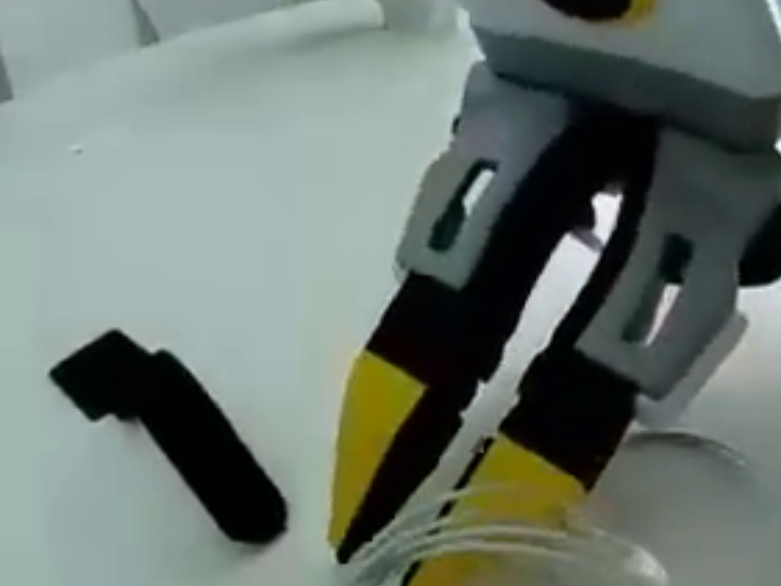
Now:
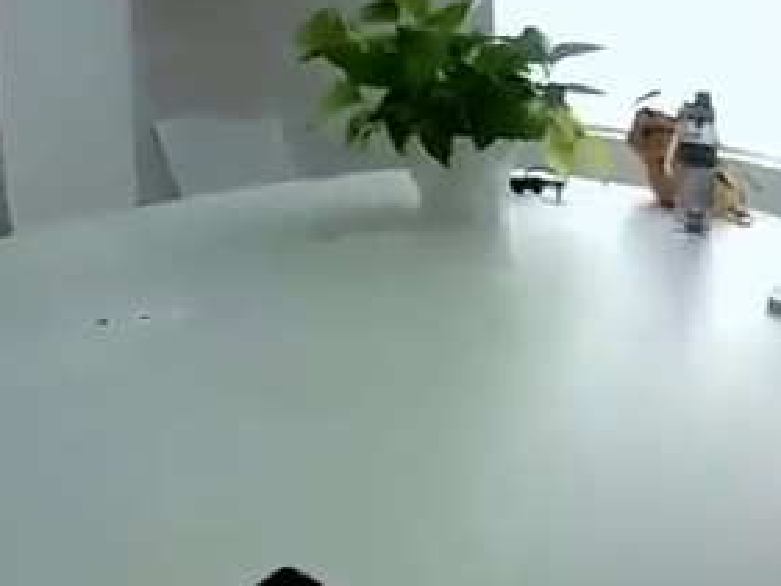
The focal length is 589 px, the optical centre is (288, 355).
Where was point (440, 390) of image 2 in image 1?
[320, 171]
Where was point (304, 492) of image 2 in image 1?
[158, 270]
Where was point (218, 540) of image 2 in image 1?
[76, 317]
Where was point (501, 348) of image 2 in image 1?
[401, 131]
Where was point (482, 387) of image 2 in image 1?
[363, 165]
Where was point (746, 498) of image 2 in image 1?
hidden
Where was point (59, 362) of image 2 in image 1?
[3, 205]
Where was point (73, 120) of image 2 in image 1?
out of view
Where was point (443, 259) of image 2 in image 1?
[384, 60]
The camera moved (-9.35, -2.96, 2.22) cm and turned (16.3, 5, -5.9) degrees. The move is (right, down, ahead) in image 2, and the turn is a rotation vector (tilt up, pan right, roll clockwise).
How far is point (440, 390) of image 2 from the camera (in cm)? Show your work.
Match in image 1: (320, 171)
Lens distortion: small
Corrected for the turn = (320, 171) rotated by (-16.3, -5, 5.9) degrees = (277, 346)
Shift in x = 277 - 440 = -163 px
Pixels from centre = 277 - 288 = -11 px
Depth = (focal length × move right - pixels from centre × move ahead) / shift = (589 × (-9.35) - (-11) × 2.22) / (-163) = (-5507.15 - (-24.42)) / (-163) = -5482.73 / (-163) = 33.6 cm
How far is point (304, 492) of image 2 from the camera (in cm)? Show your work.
Match in image 1: (158, 270)
Lens distortion: small
Corrected for the turn = (158, 270) rotated by (-16.3, -5, 5.9) degrees = (104, 423)
Shift in x = 104 - 304 = -200 px
Pixels from centre = 104 - 288 = -184 px
Depth = (focal length × move right - pixels from centre × move ahead) / shift = (589 × (-9.35) - (-184) × 2.22) / (-200) = (-5507.15 - (-408.48)) / (-200) = -5098.67 / (-200) = 25.5 cm
